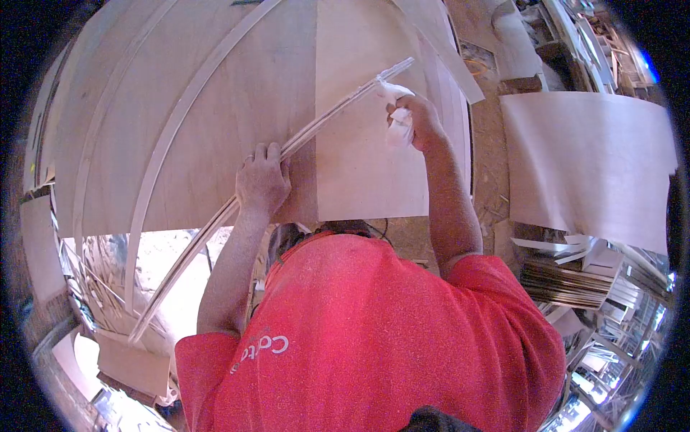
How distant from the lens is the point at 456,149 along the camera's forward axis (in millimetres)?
502

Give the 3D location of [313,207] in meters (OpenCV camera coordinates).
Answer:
(-0.069, -0.036, 0.472)

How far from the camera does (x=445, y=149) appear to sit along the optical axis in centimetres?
34.8

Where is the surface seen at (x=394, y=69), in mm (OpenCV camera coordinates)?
(105, -337, 388)

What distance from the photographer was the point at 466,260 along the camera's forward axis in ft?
1.09

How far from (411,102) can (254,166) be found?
305mm

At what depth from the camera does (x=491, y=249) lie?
5.306 ft

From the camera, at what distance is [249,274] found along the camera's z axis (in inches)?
13.70

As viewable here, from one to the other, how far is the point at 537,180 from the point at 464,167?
1.47 metres

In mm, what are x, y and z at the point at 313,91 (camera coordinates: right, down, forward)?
(-70, -289, 416)

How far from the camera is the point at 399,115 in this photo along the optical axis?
1.171 feet

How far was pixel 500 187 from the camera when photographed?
1.44 m

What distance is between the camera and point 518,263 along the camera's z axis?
5.524 ft

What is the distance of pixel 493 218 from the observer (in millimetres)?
1556
